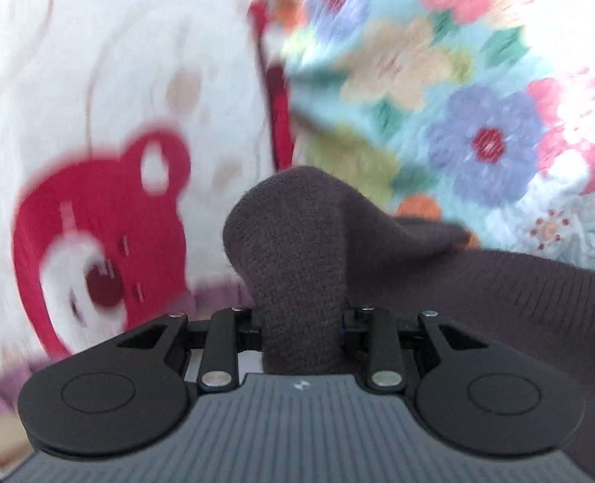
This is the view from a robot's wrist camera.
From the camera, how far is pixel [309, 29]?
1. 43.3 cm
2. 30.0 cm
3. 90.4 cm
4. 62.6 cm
2
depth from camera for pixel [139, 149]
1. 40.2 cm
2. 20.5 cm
2
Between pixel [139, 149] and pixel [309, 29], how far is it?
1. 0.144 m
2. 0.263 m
2
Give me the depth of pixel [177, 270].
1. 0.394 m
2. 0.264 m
2
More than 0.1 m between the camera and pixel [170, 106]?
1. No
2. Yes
2
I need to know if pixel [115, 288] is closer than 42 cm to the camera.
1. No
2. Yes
2
